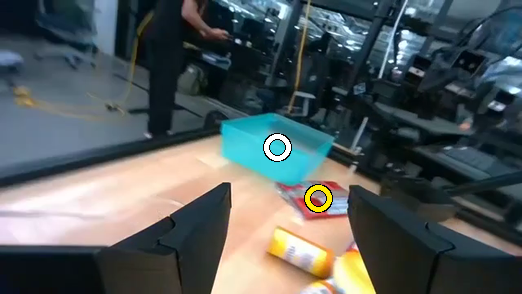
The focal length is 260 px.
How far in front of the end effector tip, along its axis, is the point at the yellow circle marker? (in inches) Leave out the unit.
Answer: 12.6
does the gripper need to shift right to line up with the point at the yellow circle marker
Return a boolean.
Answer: True
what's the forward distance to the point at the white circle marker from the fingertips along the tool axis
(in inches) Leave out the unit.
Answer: 14.0
